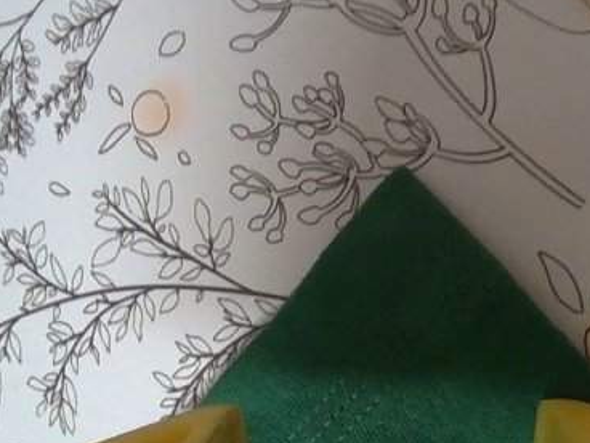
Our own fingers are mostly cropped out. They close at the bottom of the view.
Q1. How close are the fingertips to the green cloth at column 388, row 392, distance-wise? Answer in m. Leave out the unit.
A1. 0.009

